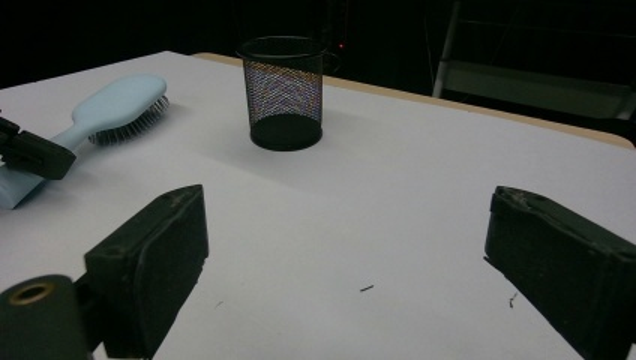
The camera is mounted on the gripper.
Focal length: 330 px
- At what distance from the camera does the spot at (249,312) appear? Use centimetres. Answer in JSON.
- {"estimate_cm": 19.3}
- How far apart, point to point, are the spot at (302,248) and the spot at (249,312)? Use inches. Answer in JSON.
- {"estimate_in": 2.3}
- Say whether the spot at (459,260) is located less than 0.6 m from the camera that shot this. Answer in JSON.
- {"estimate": true}
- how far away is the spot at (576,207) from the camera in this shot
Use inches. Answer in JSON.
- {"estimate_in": 10.9}
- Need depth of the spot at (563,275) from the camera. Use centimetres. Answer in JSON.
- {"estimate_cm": 7.0}
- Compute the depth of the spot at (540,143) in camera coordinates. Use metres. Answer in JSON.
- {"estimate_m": 0.368}
